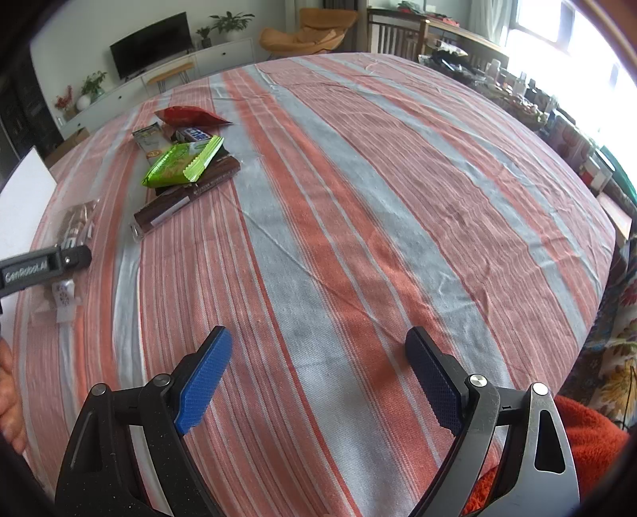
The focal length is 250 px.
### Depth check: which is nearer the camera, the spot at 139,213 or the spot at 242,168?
The spot at 139,213.

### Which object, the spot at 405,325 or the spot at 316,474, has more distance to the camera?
The spot at 405,325.

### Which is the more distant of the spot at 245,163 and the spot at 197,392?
The spot at 245,163.

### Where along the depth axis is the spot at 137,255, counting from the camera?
Around 14.8 cm.

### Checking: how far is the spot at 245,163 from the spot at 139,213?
Around 9.9 cm.

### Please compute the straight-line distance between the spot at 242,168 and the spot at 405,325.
Around 17.3 cm.

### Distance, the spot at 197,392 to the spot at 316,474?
Around 6.8 cm.

